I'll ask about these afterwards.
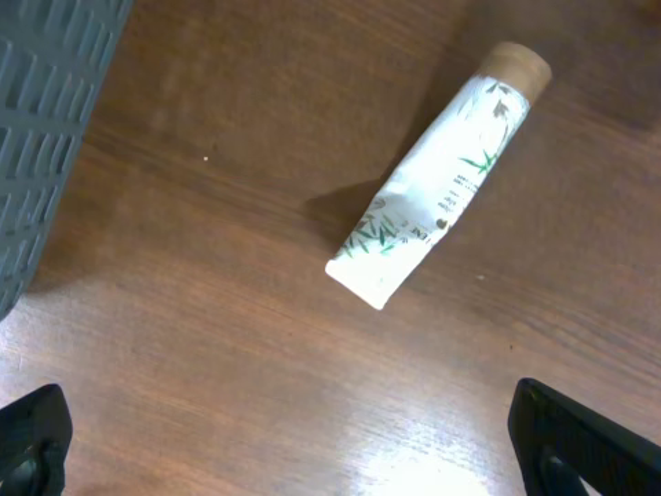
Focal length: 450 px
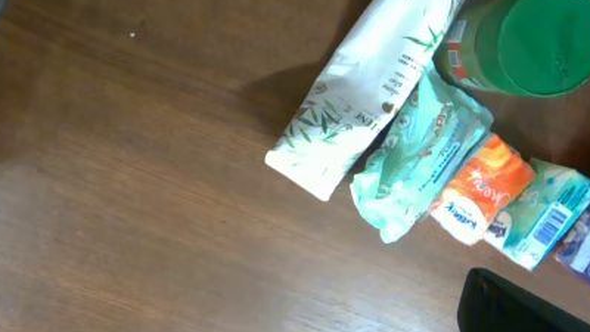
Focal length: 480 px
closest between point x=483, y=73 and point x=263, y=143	point x=483, y=73
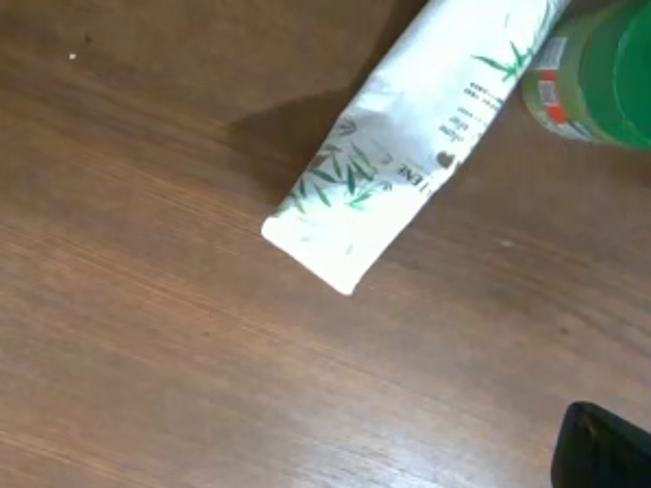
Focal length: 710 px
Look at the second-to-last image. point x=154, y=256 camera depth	14.8 inches
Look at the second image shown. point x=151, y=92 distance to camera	13.6 inches
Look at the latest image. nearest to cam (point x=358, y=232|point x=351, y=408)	point x=358, y=232
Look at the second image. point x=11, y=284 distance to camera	14.1 inches
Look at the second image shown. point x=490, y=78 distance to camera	12.5 inches
